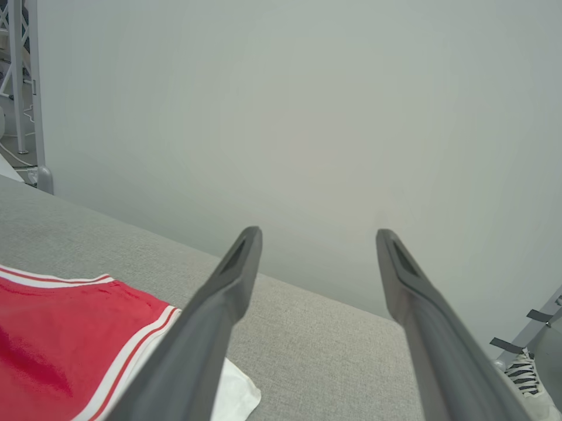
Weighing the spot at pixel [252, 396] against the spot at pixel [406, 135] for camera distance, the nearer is the spot at pixel [252, 396].
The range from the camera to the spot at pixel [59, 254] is thirty-three centimetres.
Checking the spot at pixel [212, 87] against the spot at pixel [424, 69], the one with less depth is the spot at pixel [424, 69].
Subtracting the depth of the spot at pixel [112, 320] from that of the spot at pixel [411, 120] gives seventeen centimetres.
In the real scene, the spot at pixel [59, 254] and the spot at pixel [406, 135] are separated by forty-eight centimetres, point to point.
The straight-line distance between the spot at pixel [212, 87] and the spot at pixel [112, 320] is forty centimetres.
